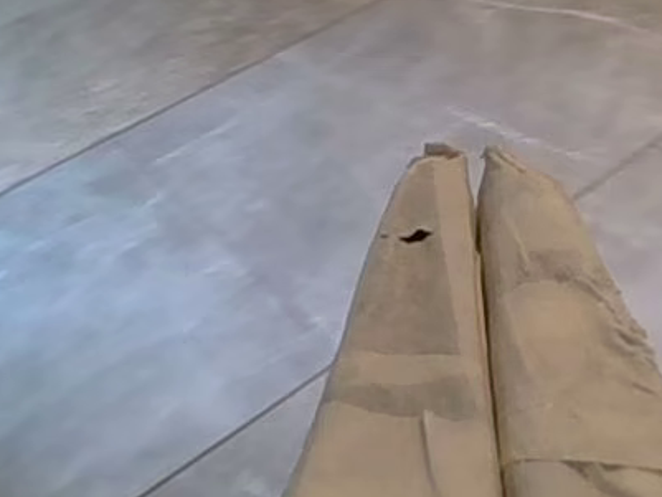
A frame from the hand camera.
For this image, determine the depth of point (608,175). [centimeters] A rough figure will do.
107
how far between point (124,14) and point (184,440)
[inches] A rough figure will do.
24
